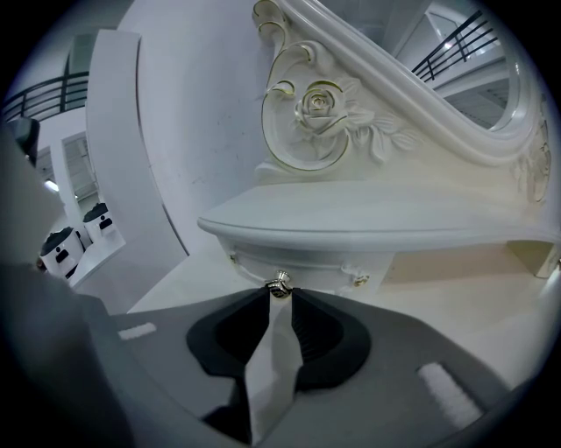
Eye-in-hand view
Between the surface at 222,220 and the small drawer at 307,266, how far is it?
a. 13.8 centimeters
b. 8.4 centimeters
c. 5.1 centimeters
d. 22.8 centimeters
b. 8.4 centimeters
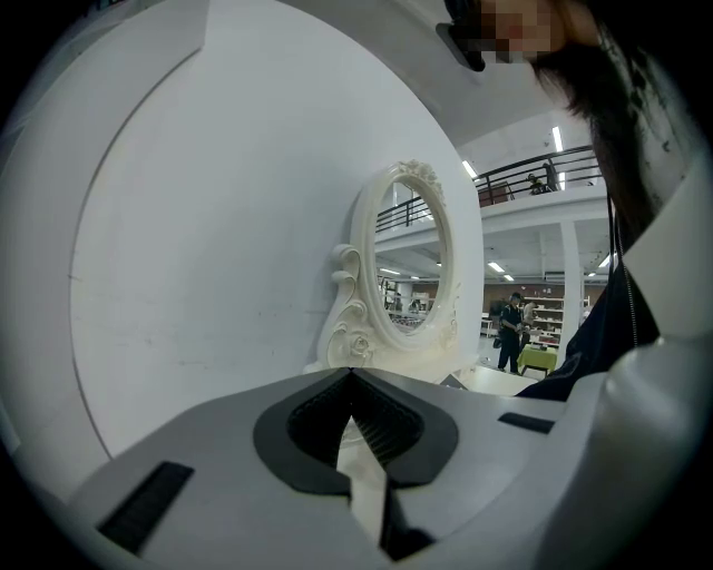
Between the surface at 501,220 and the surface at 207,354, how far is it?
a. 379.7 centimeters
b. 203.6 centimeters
a. 379.7 centimeters
